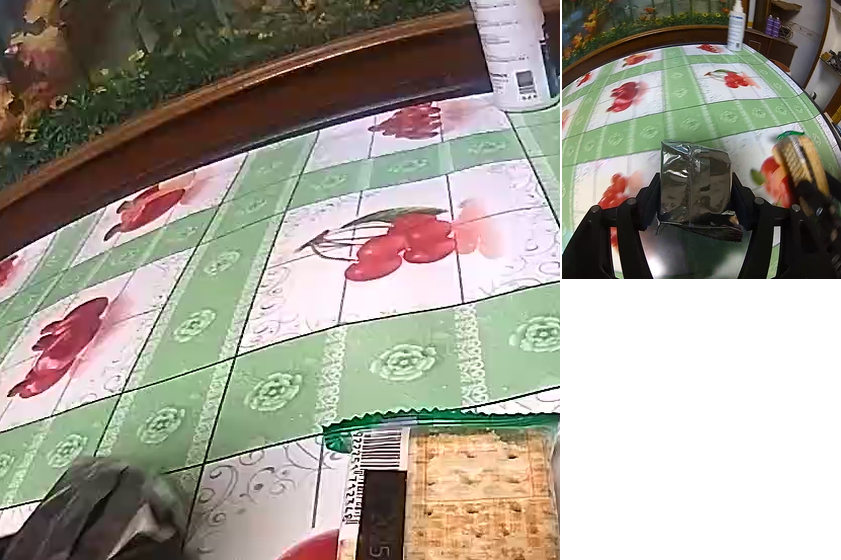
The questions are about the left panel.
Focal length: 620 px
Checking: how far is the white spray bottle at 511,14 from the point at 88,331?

I get 32.4 cm.

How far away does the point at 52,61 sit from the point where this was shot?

Looks like 121.0 cm.

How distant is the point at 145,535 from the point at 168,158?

The distance is about 113.0 cm.

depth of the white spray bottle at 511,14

Its depth is about 37.1 cm.

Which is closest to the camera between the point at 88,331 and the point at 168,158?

The point at 88,331, I think.

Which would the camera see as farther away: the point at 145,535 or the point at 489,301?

The point at 489,301.

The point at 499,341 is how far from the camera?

Looks like 20.2 cm.

